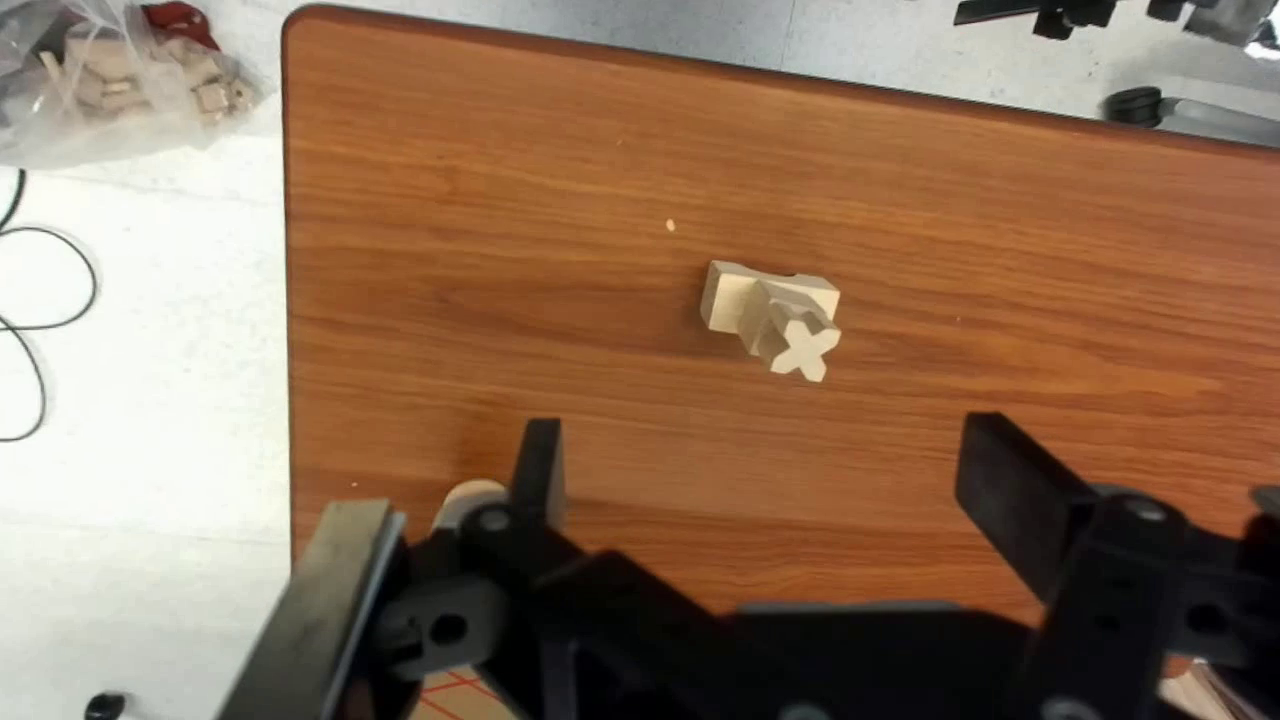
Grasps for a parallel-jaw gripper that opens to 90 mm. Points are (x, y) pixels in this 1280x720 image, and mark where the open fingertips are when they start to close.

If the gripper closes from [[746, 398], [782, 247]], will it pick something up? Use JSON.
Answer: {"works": true}

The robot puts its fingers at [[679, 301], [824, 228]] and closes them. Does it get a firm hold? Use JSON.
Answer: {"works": false, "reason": "misses"}

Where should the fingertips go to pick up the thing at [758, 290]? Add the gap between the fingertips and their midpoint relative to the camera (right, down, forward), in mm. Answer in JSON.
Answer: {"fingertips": [[715, 363], [852, 286]], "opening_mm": 71, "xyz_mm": [66, -17, 337]}

